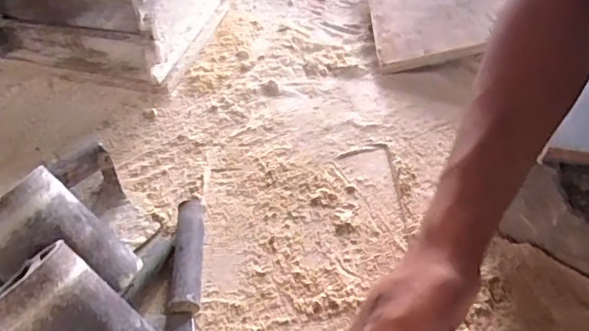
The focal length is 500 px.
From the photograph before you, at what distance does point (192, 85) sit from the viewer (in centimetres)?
63.9

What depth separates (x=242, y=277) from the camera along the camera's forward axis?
1.445 ft

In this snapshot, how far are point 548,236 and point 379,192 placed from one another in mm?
162

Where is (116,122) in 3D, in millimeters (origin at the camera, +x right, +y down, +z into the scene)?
(-207, -50, 583)

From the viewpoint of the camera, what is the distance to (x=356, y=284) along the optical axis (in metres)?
0.439

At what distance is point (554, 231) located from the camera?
17.38 inches

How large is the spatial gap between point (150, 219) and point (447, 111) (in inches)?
14.38

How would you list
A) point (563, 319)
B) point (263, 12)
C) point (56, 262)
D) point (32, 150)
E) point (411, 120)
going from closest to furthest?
point (56, 262) < point (563, 319) < point (32, 150) < point (411, 120) < point (263, 12)

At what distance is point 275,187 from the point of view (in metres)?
0.520

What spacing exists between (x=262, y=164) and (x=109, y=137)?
0.587 feet

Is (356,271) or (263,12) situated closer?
(356,271)

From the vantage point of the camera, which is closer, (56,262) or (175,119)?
(56,262)

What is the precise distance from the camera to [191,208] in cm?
46.4

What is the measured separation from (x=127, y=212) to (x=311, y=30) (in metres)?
0.413

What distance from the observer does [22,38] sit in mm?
614

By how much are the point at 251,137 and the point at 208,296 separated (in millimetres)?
205

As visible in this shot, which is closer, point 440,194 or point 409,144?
point 440,194

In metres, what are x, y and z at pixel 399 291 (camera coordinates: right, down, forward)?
(0.065, 0.077, 0.309)

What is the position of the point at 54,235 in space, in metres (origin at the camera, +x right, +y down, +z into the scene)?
(-0.168, 0.049, 0.351)

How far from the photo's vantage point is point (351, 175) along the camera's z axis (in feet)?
1.767

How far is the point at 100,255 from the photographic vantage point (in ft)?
1.209

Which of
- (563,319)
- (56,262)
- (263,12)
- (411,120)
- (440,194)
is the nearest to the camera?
(56,262)

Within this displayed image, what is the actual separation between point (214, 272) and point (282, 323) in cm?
7.8
